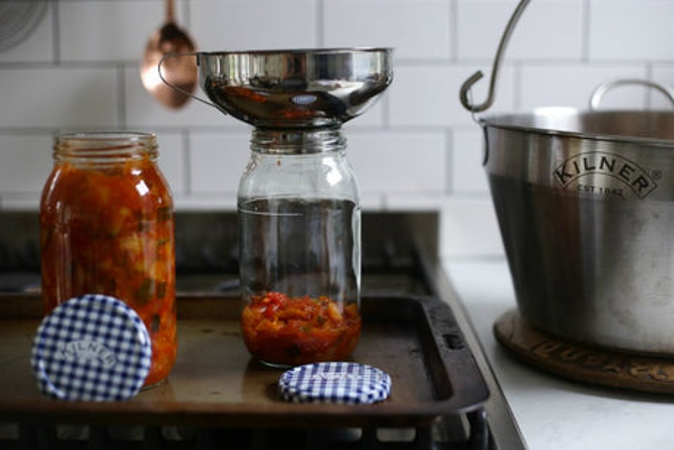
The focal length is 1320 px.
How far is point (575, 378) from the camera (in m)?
1.066
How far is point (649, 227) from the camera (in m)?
1.008
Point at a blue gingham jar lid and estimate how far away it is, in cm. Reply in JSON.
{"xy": [91, 351], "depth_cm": 91.3}
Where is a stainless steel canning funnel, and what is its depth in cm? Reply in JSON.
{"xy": [293, 84], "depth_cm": 96.1}
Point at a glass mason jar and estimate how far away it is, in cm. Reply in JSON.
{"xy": [113, 233], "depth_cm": 94.7}
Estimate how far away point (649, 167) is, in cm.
99.0
